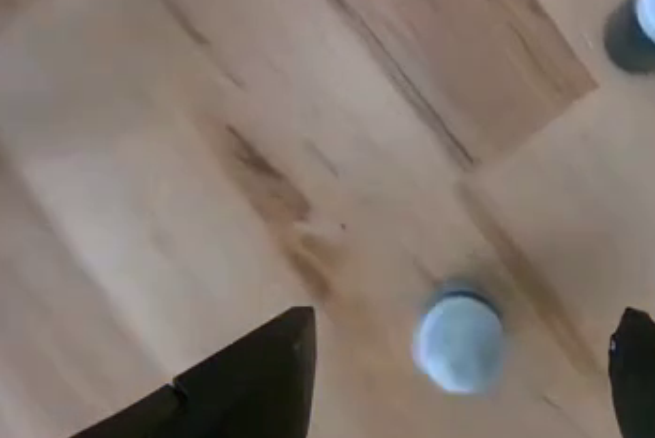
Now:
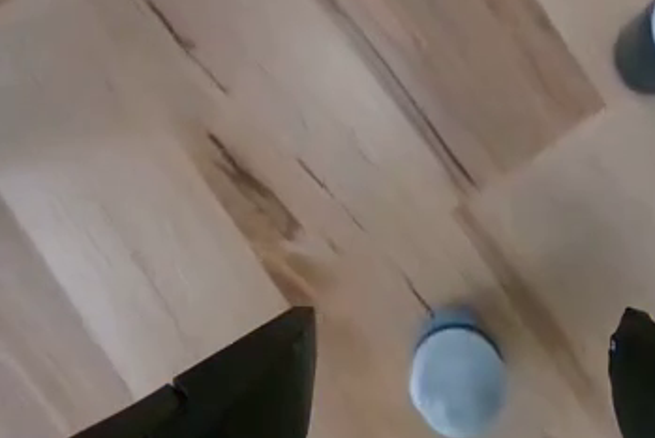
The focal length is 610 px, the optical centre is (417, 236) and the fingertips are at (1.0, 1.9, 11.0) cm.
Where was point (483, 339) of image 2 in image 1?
[484, 305]
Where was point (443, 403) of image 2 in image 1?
[447, 361]
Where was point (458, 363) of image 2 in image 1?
[460, 325]
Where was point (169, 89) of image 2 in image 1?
[187, 83]
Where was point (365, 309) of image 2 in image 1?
[374, 283]
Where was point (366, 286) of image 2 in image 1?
[376, 261]
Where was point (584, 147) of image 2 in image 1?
[578, 126]
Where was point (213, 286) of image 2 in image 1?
[233, 267]
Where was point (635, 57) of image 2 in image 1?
[623, 41]
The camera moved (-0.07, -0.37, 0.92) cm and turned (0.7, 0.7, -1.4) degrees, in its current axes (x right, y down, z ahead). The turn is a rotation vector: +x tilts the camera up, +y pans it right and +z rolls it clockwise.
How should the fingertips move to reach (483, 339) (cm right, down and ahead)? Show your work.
In image 1: (484, 305)
Lens distortion: small
Without the rotation = (484, 305) rotated by (-0.7, -0.7, 1.4) degrees = (475, 314)
Disparity in y = 314 - 339 = -25 px
Pixels from centre = 314 - 236 = 78 px
Depth = (focal length · move down - pixels from centre · move ahead) / disparity = (610 · (-0.37) - 78 · 0.92) / (-25) = (-225.7 - 71.76) / (-25) = -297.46 / (-25) = 11.9 cm
Right of the camera = (x - centre x) · depth / focal length = (483 - 417) · 11.9 / 610 = 1.3 cm
Down from the camera = (y - centre y) · depth / focal length = (339 - 236) · 11.9 / 610 = 2.0 cm
From the fingertips = (right, down, depth) - fingertips = (1.3, 2.0, 11.9) - (1.0, 1.9, 11.0) = (0.3, 0.1, 0.9) cm
Would closing now pinch that exact spot? maybe
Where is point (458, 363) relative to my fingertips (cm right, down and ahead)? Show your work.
In image 1: (460, 325)
Lens distortion: small
Without the rotation = (460, 325) rotated by (-0.7, -0.7, 1.4) degrees = (450, 333)
Disparity in y = 333 - 363 = -30 px
Pixels from centre = 333 - 236 = 97 px
Depth = (focal length · move down - pixels from centre · move ahead) / disparity = (610 · (-0.37) - 97 · 0.92) / (-30) = (-225.7 - 89.24) / (-30) = -314.94 / (-30) = 10.5 cm
Right of the camera = (x - centre x) · depth / focal length = (458 - 417) · 10.5 / 610 = 0.7 cm
Down from the camera = (y - centre y) · depth / focal length = (363 - 236) · 10.5 / 610 = 2.2 cm
From the fingertips = (right, down, depth) - fingertips = (0.7, 2.2, 10.5) - (1.0, 1.9, 11.0) = (-0.3, 0.3, -0.5) cm
Would closing now pinch that exact spot? yes
